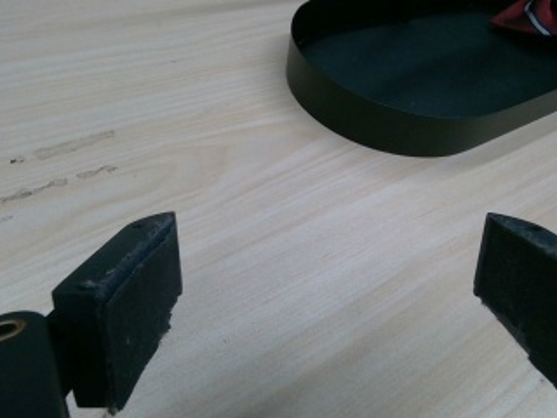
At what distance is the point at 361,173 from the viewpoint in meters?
0.22

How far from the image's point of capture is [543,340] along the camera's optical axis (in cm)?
7.4

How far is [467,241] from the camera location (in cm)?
19.2

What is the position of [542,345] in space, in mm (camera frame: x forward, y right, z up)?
(74, 54, -28)

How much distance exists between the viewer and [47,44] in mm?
262

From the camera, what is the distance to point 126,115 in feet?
0.74

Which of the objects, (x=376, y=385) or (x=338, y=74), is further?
(x=338, y=74)

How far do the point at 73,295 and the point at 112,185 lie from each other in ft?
0.47

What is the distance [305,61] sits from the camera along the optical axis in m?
0.23

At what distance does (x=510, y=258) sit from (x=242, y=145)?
6.44 inches

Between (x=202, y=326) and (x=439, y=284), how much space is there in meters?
0.11

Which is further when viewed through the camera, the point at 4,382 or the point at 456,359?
the point at 456,359

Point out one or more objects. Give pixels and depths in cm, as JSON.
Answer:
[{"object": "tray", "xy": [413, 86], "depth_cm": 26.8}]

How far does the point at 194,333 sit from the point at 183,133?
0.388 ft

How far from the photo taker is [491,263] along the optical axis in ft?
0.29

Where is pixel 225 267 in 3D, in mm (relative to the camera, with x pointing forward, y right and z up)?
(173, -24, -26)

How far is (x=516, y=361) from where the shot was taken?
0.512ft

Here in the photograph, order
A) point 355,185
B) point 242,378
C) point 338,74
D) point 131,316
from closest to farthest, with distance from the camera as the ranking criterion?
1. point 131,316
2. point 242,378
3. point 355,185
4. point 338,74
